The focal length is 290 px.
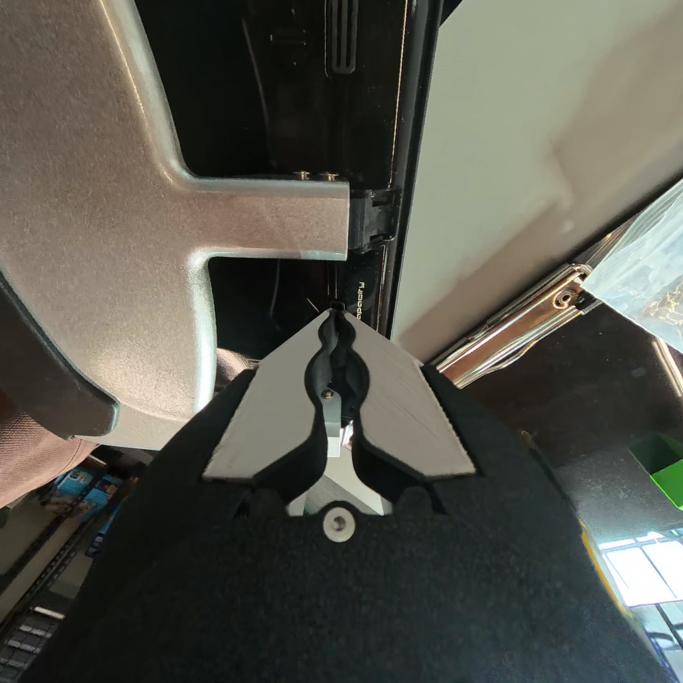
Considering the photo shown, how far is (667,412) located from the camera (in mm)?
191

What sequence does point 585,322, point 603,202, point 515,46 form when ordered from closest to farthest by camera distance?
point 515,46 → point 603,202 → point 585,322

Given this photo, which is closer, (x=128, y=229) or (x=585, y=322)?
(x=128, y=229)

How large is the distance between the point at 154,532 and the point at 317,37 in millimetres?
151

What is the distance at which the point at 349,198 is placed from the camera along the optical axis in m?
0.090

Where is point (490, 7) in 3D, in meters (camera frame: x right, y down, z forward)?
(0.056, -0.125, 0.107)

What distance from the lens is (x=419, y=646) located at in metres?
0.039

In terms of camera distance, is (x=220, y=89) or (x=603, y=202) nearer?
(x=220, y=89)

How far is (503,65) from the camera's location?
4.54 inches

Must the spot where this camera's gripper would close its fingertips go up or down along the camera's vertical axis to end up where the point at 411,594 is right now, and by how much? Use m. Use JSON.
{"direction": "down", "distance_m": 0.052}

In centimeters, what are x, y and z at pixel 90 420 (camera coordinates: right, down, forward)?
(-12.0, 3.8, 13.7)

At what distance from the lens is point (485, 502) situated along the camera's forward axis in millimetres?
59

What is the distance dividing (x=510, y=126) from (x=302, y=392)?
0.472ft

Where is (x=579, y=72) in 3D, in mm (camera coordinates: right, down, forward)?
(94, -107, 114)

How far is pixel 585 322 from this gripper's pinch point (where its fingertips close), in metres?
0.140

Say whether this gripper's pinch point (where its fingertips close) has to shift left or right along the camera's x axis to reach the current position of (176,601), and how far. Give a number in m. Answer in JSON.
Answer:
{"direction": "left", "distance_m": 0.024}

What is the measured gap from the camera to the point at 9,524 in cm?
154.8

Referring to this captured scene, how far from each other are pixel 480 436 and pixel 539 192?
129mm

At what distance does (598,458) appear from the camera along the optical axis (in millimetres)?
221

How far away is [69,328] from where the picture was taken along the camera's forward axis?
0.366 ft

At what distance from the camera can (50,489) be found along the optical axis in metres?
1.594

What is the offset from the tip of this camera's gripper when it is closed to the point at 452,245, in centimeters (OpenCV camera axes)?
(6.0, -3.8, 0.1)

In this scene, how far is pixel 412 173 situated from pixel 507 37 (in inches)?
2.21

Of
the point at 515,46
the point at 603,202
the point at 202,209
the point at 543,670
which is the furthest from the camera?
the point at 603,202

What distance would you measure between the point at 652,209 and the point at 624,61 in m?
0.058

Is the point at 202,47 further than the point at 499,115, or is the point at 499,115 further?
the point at 499,115
